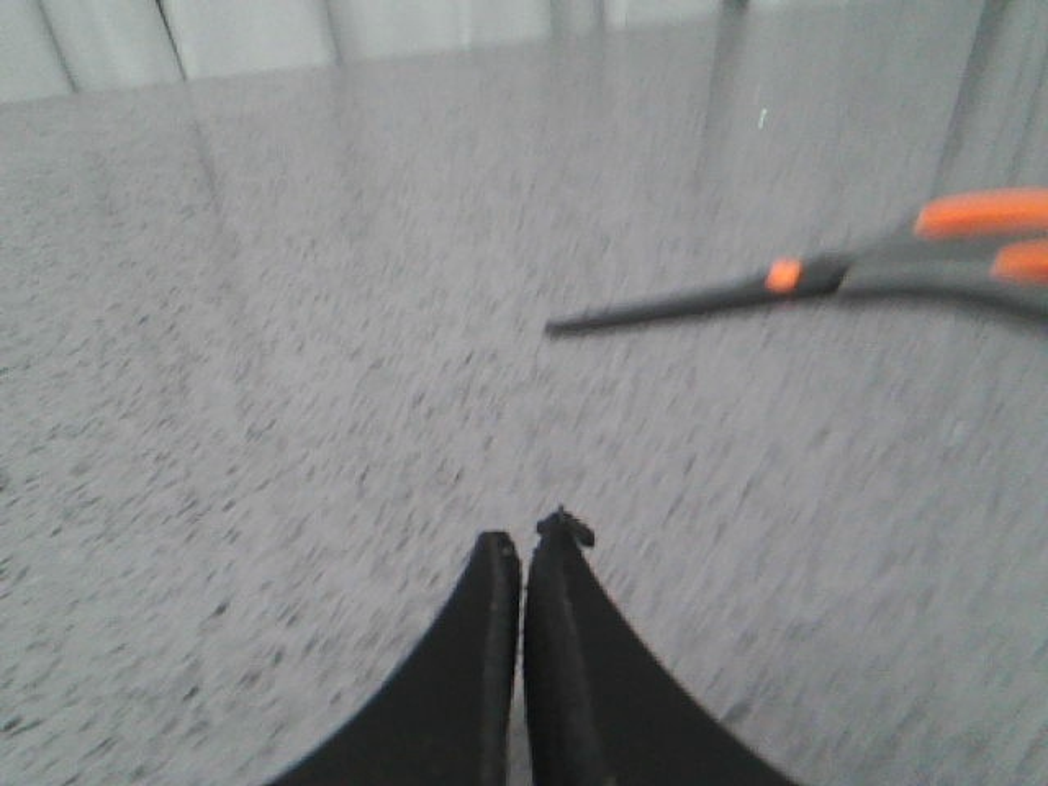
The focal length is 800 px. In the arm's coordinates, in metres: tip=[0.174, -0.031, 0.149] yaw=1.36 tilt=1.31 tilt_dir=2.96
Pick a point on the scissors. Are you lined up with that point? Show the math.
Scissors: pixel (973, 246)
Going straight down, the gripper lands at: (542, 755)
Gap right in the picture ≈ 0.156 m
Gap up in the picture ≈ 0.180 m
Picture right, in the arm's axes = (cos(yaw), sin(yaw)) = (cos(1.36), sin(1.36)) = (0.209, 0.978)
Picture up, in the arm's axes = (-sin(yaw), cos(yaw)) = (-0.978, 0.209)
Move = gap right × picture right + gap up × picture up = 0.156 × (0.209, 0.978) + 0.180 × (-0.978, 0.209) = (-0.143, 0.190) m
New position = tip + move = (0.174, -0.031) + (-0.143, 0.190) = (0.031, 0.159) m
Length of the move = √((-0.143)² + 0.190²) = 0.238 m
Lined up (within 0.02 m)? 0.238 ≥ 0.02, so no
